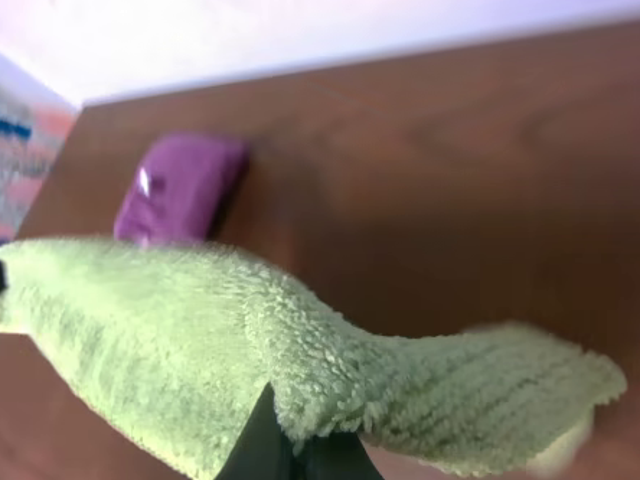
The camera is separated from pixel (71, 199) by 0.74 metres.
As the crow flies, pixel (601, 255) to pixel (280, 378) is 0.30 metres.
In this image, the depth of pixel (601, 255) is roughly 0.31 metres.
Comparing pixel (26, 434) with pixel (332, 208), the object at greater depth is pixel (26, 434).
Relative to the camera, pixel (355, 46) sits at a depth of 0.53 metres.
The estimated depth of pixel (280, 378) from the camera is 0.09 metres.
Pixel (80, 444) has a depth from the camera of 0.49 metres.
